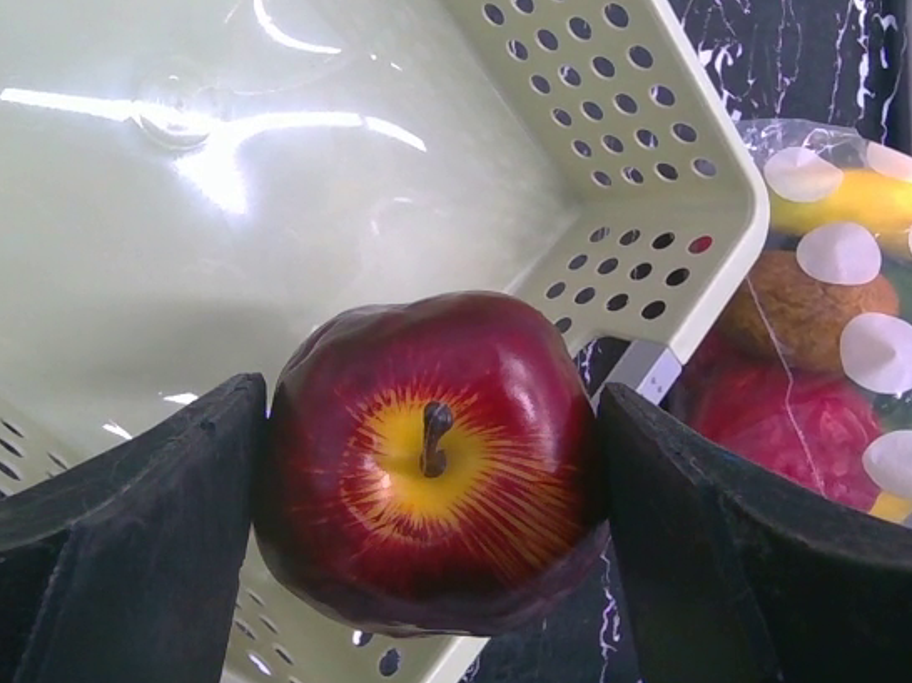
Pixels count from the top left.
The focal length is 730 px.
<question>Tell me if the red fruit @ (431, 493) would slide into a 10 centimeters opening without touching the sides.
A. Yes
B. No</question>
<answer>A</answer>
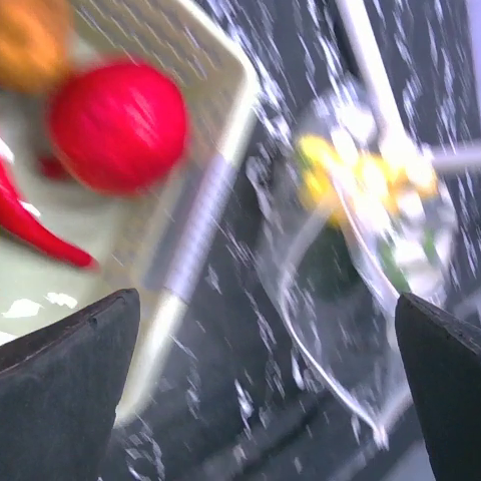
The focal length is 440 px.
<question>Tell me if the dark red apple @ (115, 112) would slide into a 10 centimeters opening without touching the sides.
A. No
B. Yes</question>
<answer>B</answer>
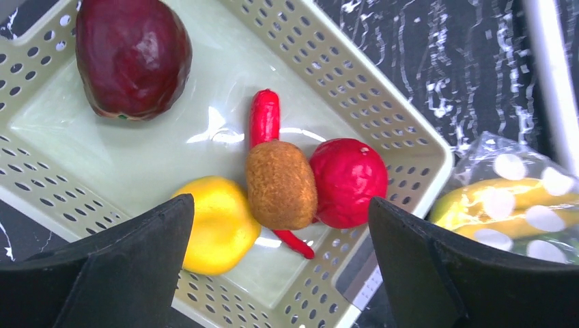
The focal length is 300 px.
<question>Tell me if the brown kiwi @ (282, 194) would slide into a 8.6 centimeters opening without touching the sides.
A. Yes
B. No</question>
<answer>A</answer>
